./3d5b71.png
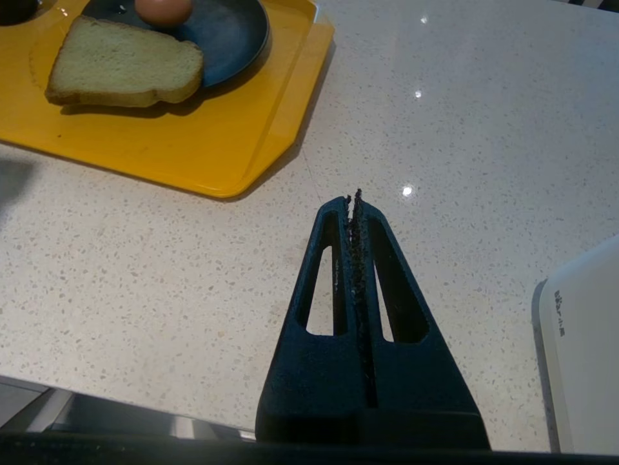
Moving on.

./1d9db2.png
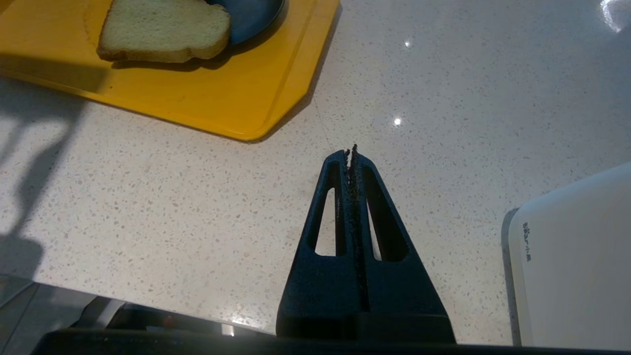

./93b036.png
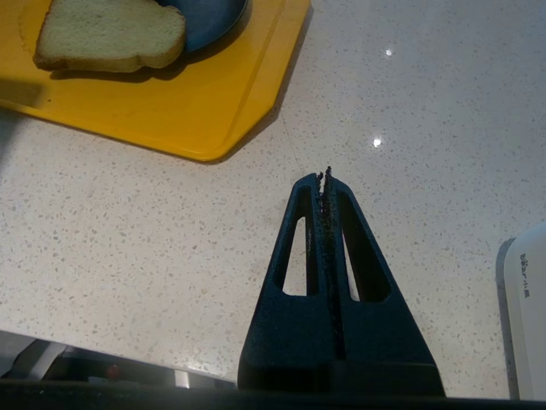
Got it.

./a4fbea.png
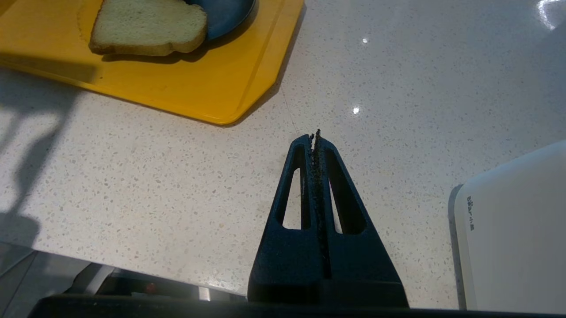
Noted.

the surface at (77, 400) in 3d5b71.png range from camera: 11.5 inches.
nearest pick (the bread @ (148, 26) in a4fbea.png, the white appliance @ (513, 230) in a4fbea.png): The white appliance.
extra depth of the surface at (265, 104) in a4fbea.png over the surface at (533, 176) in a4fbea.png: 4.8 inches.
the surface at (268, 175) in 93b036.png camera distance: 13.0 inches.
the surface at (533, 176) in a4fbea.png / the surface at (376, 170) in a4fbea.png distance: 5.3 inches.
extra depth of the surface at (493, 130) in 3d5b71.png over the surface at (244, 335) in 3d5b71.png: 4.1 inches.
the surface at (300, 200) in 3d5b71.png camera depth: 14.3 inches.
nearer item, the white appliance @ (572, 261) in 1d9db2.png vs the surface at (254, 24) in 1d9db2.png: The white appliance @ (572, 261) in 1d9db2.png.
